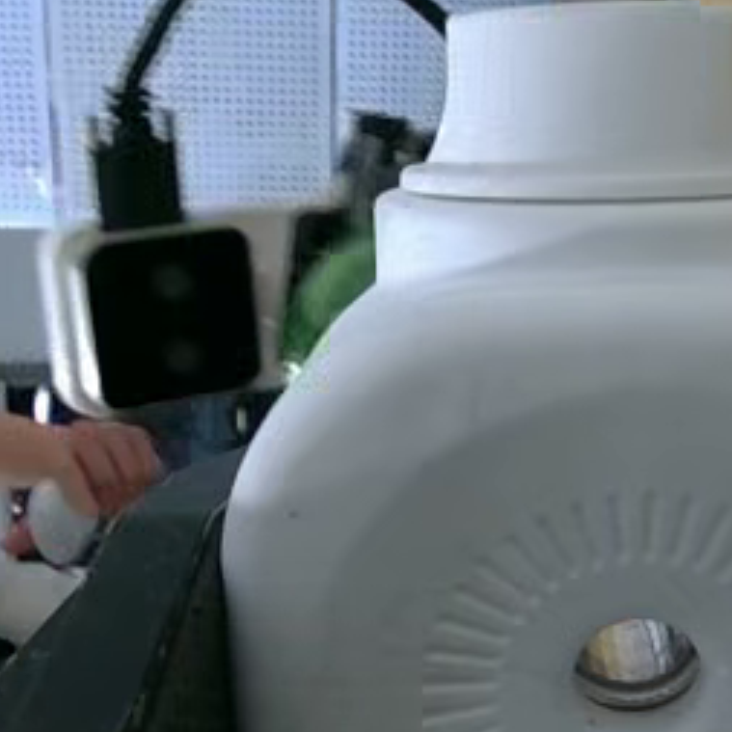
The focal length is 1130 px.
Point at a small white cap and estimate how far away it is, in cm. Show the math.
Pixel: (577, 102)
Opposite edges: (614, 2), (621, 199)
Apparent span = √((621 - 614)² + (199 - 2)²) = 197 px
True span ≈ 1.3 cm
Depth = focal length × true span / apparent span = 1130 × 1.3 / 197 = 7.5 cm
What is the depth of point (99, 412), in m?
0.265
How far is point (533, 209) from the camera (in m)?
0.073
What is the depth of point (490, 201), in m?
0.075
